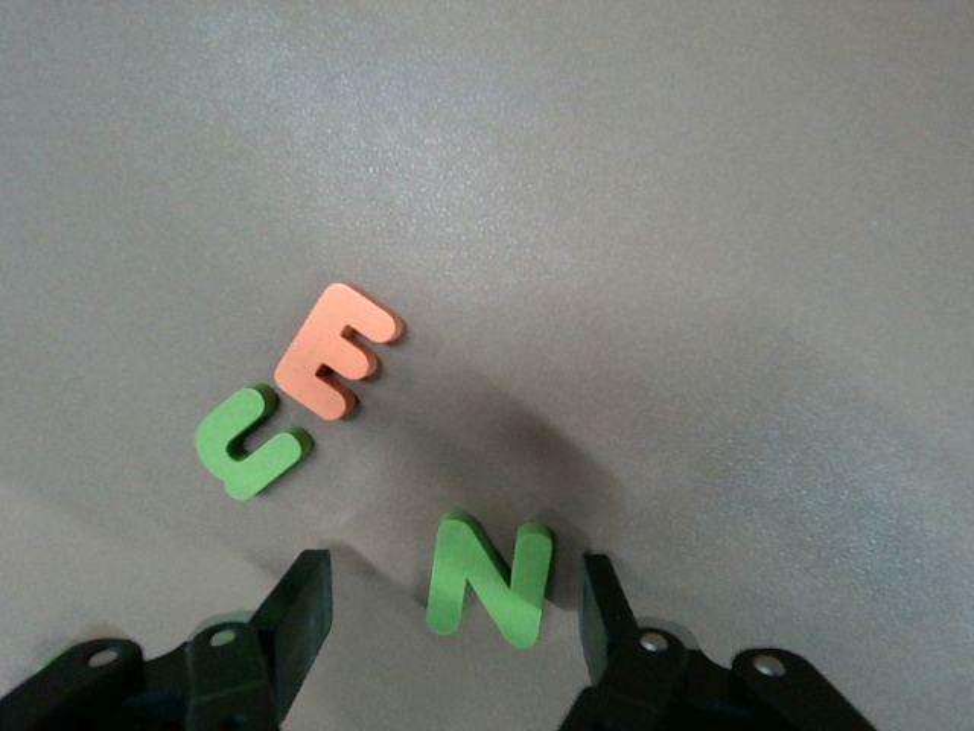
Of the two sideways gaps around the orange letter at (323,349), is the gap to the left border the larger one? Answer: no
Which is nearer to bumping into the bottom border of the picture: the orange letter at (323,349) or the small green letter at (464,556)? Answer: the small green letter
